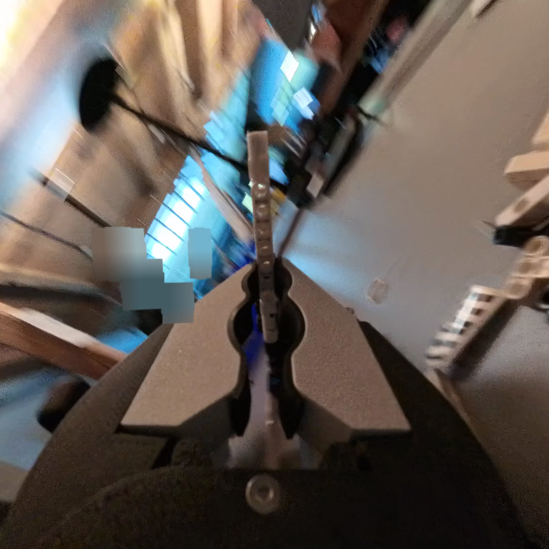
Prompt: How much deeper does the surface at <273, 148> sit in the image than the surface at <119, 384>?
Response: 4.321 m

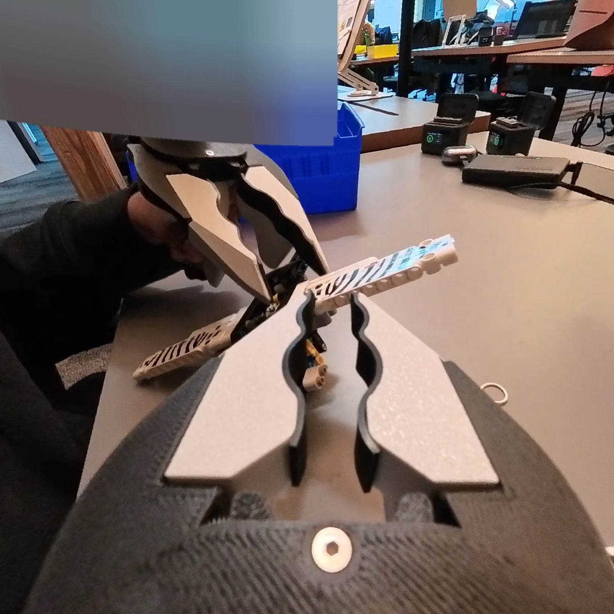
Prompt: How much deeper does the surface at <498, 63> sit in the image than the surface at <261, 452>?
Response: 1.878 m

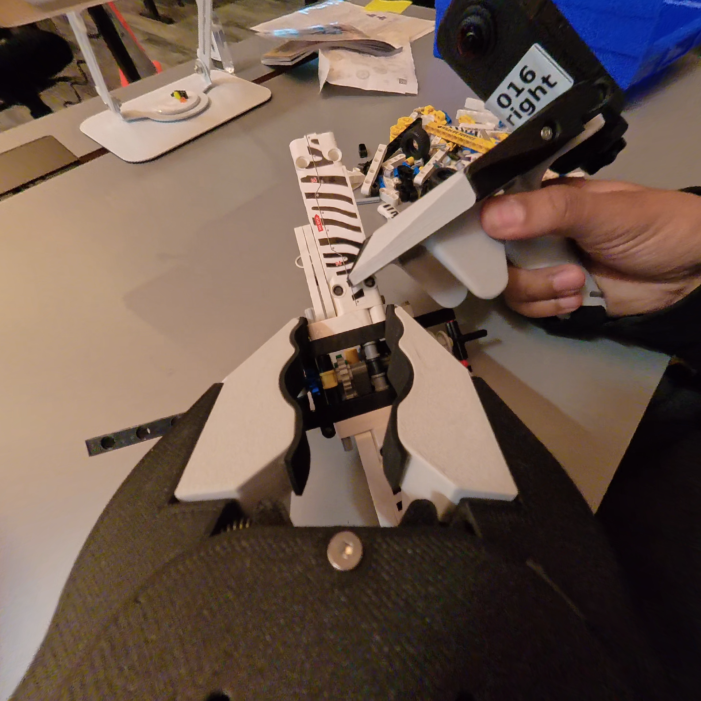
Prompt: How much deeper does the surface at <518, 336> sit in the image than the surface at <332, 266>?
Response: 0.067 m

